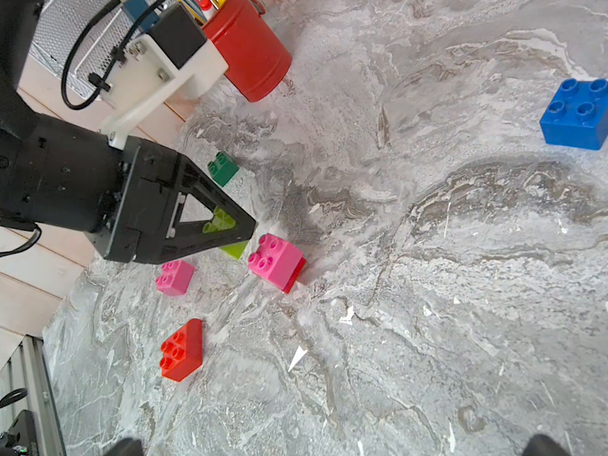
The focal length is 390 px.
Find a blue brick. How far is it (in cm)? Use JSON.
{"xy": [583, 110], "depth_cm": 23.0}
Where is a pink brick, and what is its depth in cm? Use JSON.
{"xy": [278, 259], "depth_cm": 32.4}
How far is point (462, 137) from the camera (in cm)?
30.8
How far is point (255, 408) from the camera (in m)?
0.30
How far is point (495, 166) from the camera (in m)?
0.28
